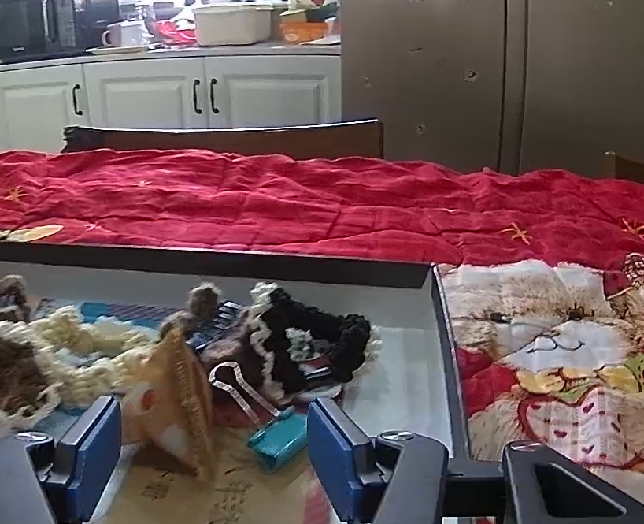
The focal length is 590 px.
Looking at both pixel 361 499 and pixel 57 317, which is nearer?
pixel 361 499

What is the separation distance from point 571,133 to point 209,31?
1.18 m

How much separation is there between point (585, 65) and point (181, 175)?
1.11 m

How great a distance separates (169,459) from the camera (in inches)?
8.86

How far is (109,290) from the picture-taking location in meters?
0.34

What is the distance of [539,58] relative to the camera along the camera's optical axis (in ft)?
4.17

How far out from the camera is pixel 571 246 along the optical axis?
0.43 m

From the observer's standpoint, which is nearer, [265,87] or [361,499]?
[361,499]

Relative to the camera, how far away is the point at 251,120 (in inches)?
71.12

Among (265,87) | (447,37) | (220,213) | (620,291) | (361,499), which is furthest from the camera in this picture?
(265,87)

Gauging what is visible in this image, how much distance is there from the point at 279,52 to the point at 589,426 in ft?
5.44

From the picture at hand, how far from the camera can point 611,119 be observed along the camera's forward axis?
128.7 cm

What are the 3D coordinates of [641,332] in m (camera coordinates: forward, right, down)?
(0.327, 0.202, 0.042)

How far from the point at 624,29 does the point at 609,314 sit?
46.13 inches

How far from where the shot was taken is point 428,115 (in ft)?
4.50

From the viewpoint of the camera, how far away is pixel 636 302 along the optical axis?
1.162 feet

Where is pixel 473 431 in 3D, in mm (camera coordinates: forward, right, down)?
(251, 70, 75)

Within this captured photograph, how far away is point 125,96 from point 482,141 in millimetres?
1169

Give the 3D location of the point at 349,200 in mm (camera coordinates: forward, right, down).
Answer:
(530, 25, -55)

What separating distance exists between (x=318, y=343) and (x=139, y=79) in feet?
5.77

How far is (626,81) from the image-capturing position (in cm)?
124.5

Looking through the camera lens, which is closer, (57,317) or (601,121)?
(57,317)

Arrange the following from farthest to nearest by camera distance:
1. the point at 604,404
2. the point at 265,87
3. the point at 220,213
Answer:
the point at 265,87 → the point at 220,213 → the point at 604,404
